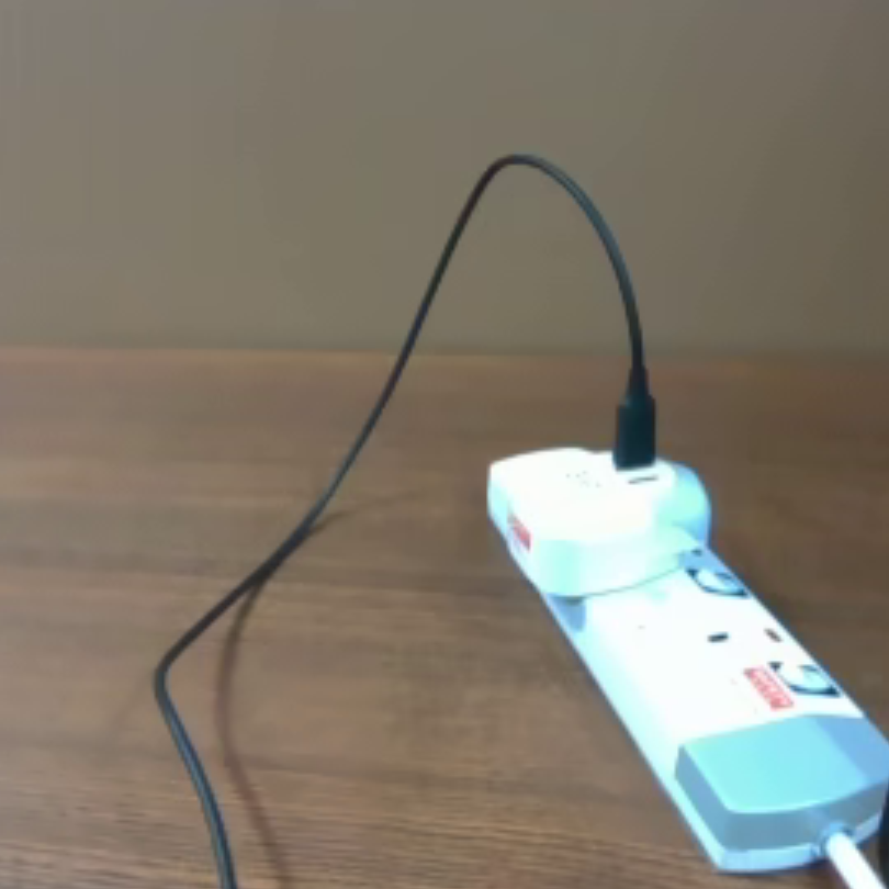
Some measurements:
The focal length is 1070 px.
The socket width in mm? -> 64 mm
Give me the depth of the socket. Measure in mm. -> 355 mm
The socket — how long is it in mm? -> 152 mm
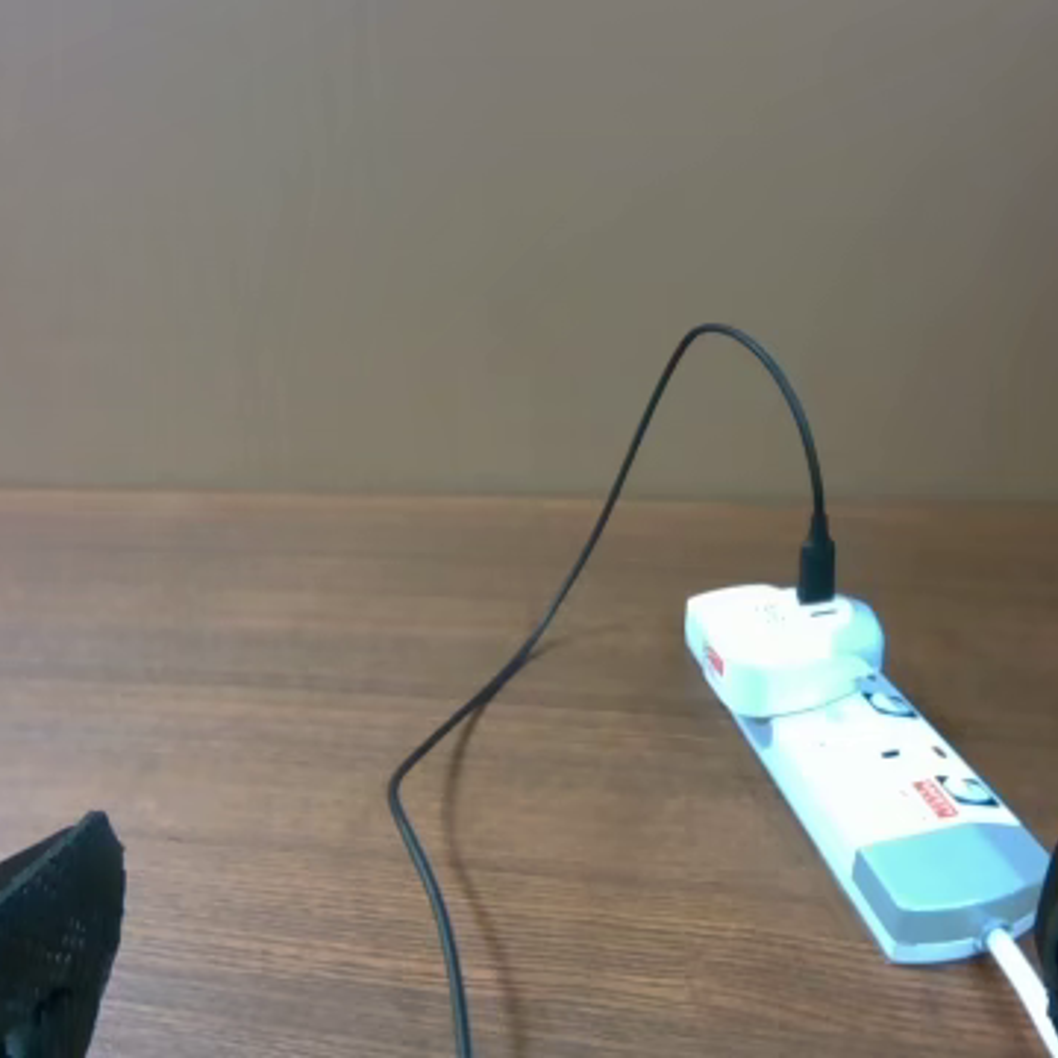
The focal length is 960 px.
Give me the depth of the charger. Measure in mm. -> 366 mm
